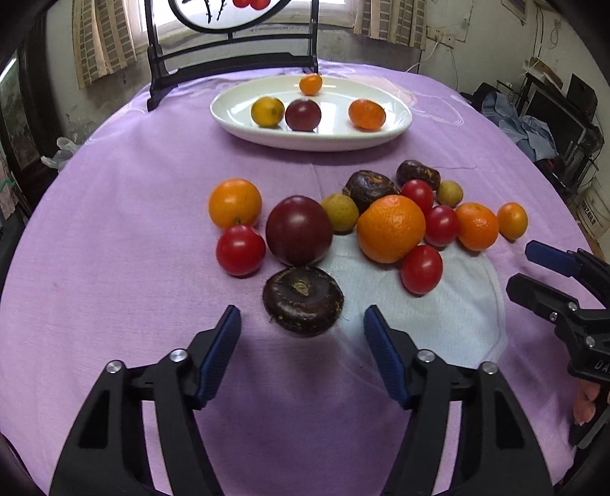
The estimated distance from the spot at pixel (481, 194) to the purple cloth near (114, 229) is 38.0 cm.
The plum near (298, 230) appears at a camera distance of 12.6 cm.
By my estimate, the purple cloth near (114, 229) is 16.0 cm from the camera.
The distance between the camera and the white plate near (397, 130) comes out to 19.3 cm.
Seen from the camera, the dark flat fruit near (303, 301) lies at a depth of 11.1 cm.
The spot at pixel (420, 103) is farther from the camera than the spot at pixel (241, 399) by 24.0 cm.
The vector from the spot at pixel (420, 103) to the plum near (298, 230) has a length of 41.8 cm.
